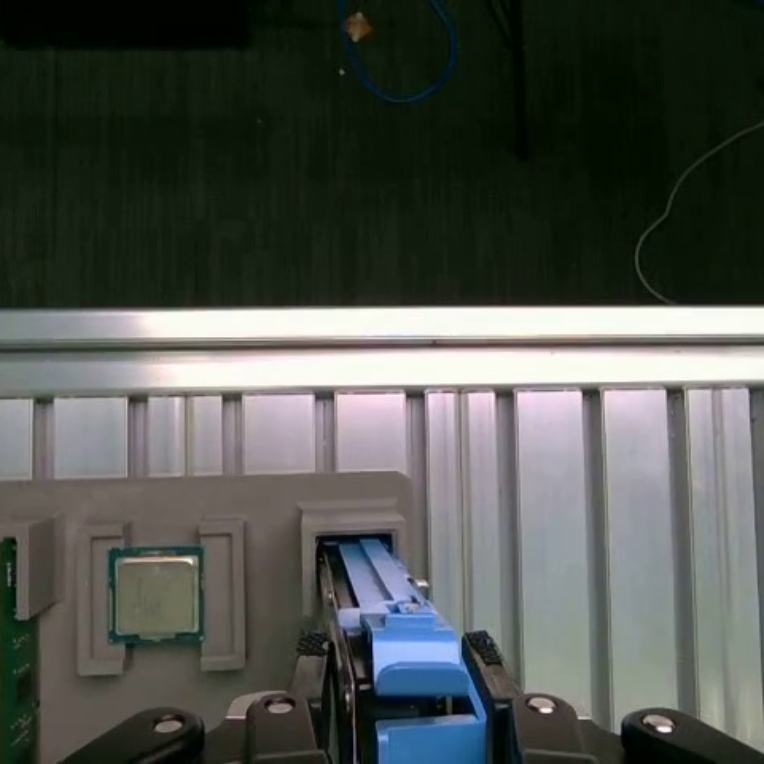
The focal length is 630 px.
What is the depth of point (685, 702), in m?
0.28
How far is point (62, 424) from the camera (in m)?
0.26
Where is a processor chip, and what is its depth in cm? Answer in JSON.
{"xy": [156, 581], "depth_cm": 24.3}
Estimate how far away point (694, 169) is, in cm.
116.4
